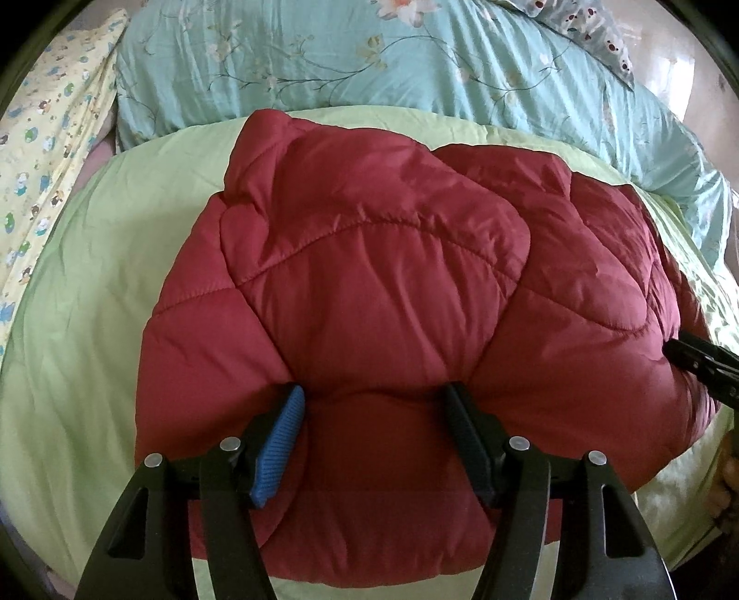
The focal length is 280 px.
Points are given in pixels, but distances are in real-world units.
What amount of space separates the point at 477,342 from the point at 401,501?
0.070 meters

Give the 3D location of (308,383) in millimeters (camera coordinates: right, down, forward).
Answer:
(-25, 30, 111)

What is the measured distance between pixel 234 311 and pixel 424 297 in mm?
80

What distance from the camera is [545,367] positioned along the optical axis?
102mm

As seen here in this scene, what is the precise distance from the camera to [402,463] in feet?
0.297

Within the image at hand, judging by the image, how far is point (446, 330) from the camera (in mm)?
113

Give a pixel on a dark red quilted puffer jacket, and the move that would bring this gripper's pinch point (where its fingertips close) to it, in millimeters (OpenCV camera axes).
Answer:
(370,286), offset (0, -43, -14)

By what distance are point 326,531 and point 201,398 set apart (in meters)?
0.068

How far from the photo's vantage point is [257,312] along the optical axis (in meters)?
0.117

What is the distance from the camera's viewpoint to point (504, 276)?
4.93 inches

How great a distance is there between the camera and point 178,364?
95mm

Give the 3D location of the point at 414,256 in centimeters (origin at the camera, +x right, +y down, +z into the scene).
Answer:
(1.9, -2.2, 12.3)

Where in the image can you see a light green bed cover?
(93, 286)

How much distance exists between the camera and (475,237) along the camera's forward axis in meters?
0.130

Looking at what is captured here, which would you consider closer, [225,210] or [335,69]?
[225,210]

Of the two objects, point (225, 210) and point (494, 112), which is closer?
point (225, 210)

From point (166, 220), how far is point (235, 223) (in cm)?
21.5

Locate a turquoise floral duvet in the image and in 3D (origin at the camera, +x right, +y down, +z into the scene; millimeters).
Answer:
(370, 60), at (0, -411, 346)

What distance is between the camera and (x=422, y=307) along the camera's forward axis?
115 mm
